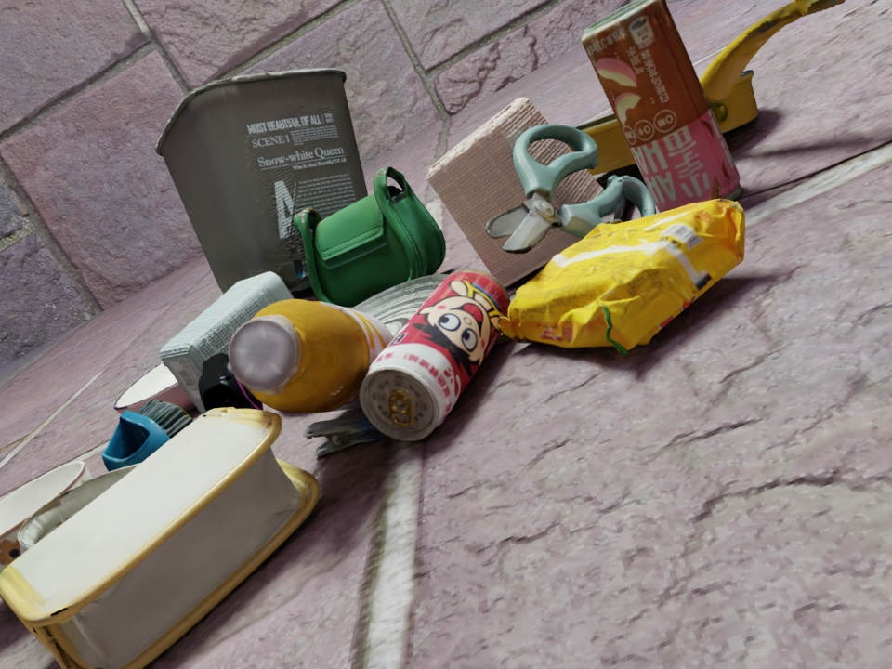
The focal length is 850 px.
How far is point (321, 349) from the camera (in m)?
0.485
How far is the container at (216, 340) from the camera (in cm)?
79.2
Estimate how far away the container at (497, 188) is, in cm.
67.0
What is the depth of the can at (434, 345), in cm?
53.1
